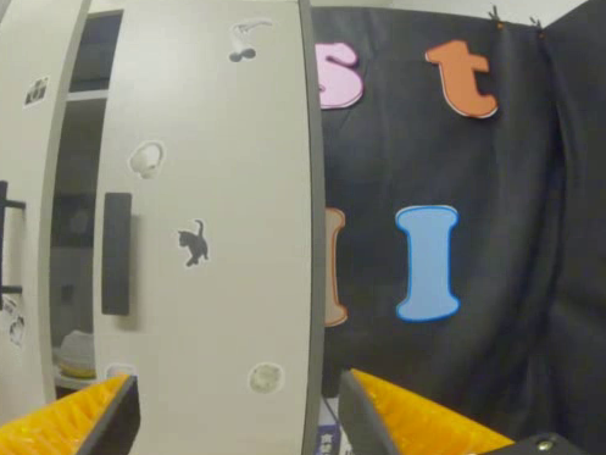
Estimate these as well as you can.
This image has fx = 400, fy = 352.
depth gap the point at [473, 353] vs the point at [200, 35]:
18 inches
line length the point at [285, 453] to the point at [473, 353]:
26 inches
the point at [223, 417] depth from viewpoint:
17 inches
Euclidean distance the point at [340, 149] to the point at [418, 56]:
16 inches
